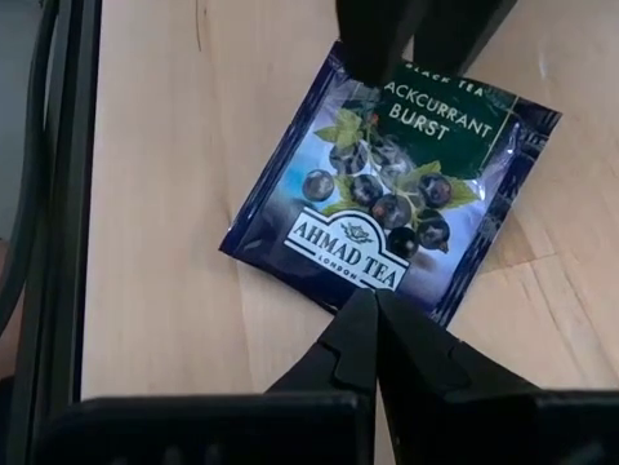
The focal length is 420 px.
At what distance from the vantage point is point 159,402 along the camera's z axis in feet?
0.120

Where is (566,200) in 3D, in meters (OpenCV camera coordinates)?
(0.061, -0.007, 0.095)

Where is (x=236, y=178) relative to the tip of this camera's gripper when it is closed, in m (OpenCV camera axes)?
(-0.037, -0.032, 0.002)

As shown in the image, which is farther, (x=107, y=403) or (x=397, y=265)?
(x=397, y=265)

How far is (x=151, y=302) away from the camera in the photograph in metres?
0.102

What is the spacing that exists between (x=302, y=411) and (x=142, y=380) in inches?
2.84

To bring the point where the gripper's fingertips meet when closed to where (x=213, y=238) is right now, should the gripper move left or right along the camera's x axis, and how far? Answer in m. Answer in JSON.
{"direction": "left", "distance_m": 0.041}

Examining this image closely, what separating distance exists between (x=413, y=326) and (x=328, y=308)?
21 millimetres

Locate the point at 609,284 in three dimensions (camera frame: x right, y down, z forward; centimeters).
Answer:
(6.4, 1.1, 8.5)

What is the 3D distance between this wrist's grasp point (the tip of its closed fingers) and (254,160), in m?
0.050

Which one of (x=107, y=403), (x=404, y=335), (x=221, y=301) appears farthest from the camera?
(x=221, y=301)

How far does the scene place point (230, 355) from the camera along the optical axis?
95 mm

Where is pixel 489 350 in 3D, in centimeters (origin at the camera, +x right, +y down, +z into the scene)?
(3.8, 2.5, 8.6)

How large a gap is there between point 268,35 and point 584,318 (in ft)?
0.386

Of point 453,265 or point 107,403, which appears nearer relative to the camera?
point 107,403

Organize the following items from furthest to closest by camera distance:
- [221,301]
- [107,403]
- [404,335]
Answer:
1. [221,301]
2. [404,335]
3. [107,403]

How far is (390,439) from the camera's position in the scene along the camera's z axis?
0.087 m

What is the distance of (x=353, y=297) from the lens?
0.095 meters

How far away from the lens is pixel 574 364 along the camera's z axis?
8.2cm

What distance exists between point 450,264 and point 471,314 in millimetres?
12

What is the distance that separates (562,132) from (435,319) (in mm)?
59

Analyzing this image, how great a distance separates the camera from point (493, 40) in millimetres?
117

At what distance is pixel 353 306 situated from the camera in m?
0.092

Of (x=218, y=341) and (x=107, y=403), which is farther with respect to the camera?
(x=218, y=341)

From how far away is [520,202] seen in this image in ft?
0.318
